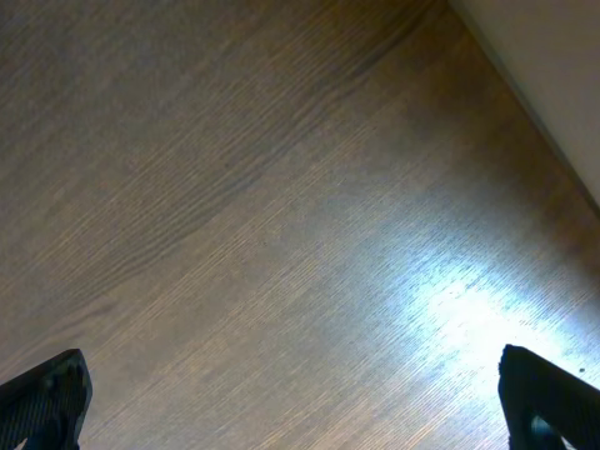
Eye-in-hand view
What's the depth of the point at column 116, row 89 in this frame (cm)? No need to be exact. roughly 31 cm
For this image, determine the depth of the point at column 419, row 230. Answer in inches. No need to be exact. roughly 14 in
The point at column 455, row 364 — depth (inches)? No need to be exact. roughly 15 in
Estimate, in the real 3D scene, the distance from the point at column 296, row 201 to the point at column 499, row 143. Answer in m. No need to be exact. roughly 0.18 m
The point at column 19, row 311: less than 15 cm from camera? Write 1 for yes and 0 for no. 0
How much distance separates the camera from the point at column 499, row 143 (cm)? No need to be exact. roughly 36 cm
